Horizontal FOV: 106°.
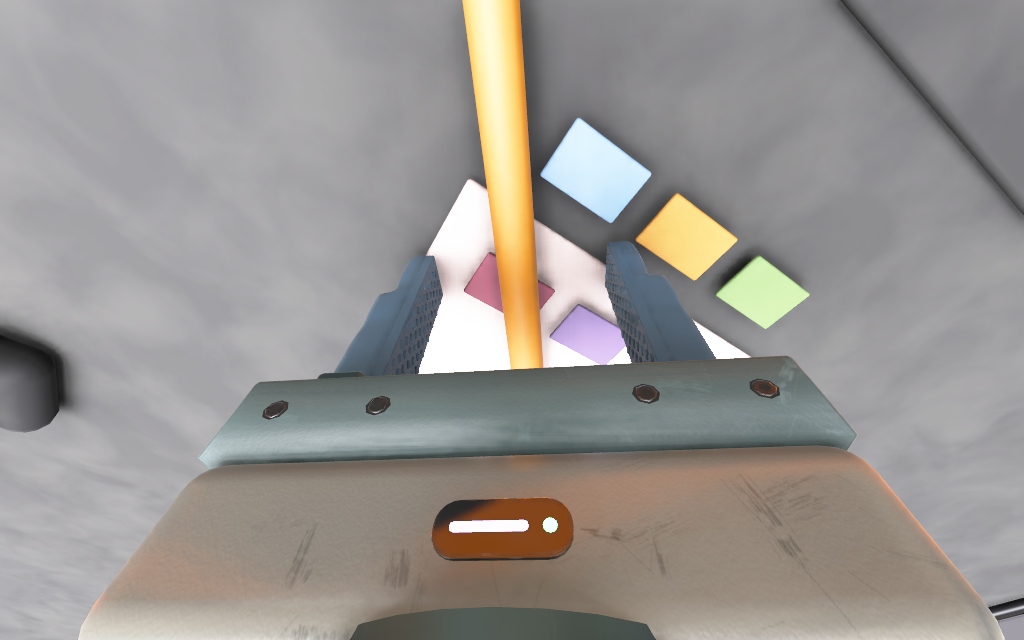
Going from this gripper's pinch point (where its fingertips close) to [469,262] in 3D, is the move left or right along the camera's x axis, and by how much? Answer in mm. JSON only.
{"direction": "left", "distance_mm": 22}

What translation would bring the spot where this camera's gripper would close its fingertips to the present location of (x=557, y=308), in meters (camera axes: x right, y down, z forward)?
(0.017, 0.016, 0.011)

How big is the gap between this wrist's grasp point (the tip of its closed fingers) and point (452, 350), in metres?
0.06

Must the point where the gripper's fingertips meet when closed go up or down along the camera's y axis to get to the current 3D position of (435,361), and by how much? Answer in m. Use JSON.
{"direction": "down", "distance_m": 0.042}

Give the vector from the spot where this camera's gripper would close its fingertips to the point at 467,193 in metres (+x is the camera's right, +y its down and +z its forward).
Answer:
(-0.021, -0.026, -0.018)

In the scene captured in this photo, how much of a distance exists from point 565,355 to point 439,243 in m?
0.08

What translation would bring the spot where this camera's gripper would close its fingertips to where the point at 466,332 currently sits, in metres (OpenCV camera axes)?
(-0.025, 0.027, 0.020)

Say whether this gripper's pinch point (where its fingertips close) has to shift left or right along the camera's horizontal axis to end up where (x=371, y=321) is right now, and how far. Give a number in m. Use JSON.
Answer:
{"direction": "left", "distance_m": 0.048}

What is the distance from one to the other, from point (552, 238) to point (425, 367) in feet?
0.30

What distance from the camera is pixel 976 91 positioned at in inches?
4.72

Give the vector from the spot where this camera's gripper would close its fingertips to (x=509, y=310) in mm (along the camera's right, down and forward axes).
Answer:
(-5, 17, -5)

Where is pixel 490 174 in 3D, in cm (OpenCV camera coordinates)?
(-0.7, -4.8, 12.7)

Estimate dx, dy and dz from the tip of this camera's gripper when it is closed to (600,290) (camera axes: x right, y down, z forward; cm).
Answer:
(3.5, 0.8, 0.5)

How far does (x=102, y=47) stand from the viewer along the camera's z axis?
12.3 cm

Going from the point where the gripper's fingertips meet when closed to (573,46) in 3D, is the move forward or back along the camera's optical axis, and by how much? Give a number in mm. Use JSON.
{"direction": "back", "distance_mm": 42}

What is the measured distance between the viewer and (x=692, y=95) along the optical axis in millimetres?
127

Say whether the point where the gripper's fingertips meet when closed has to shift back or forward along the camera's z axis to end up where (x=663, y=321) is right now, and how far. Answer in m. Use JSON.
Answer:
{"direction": "back", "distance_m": 0.055}

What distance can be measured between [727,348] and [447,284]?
5.34 inches

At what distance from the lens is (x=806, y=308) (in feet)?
0.57

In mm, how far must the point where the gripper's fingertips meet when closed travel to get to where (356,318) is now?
83
